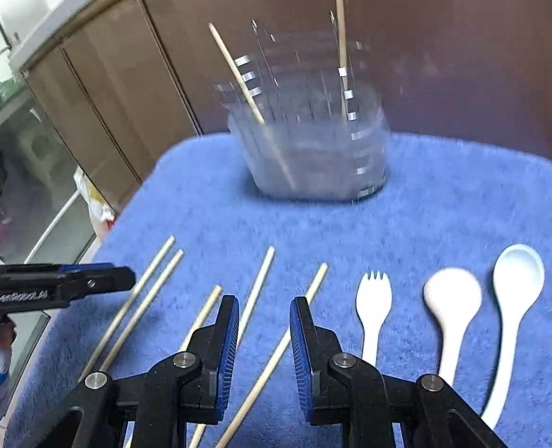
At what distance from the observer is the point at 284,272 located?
246 mm

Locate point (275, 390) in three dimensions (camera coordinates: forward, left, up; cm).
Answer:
(18.1, 0.0, -11.7)

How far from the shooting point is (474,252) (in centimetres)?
20.7

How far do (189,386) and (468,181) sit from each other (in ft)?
1.012

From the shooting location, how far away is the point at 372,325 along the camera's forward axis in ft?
0.631

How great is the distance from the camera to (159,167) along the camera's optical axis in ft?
1.371

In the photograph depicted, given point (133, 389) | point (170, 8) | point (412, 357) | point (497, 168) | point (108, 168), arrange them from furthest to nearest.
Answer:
point (108, 168) > point (170, 8) > point (497, 168) > point (412, 357) > point (133, 389)

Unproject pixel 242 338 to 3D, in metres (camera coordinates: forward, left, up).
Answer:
(0.214, 0.026, -0.090)

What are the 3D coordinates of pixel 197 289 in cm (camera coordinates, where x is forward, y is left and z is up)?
(25.5, 7.2, -6.0)

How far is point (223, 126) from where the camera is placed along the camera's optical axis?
0.432 meters

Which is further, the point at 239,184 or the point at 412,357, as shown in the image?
the point at 239,184

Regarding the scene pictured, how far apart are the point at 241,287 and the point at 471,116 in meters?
0.320

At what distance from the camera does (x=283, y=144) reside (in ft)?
0.807

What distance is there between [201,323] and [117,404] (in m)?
0.176

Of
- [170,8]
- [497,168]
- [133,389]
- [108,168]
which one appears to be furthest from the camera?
[108,168]

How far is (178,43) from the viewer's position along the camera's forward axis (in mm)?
331

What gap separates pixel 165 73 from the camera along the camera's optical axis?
378mm

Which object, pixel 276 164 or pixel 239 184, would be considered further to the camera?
pixel 239 184

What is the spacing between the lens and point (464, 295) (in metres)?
0.173

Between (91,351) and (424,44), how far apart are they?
0.468 metres

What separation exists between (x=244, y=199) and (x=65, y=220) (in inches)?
37.52

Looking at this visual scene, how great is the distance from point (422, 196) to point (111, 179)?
29.47 inches

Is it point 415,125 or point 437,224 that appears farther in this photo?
point 415,125
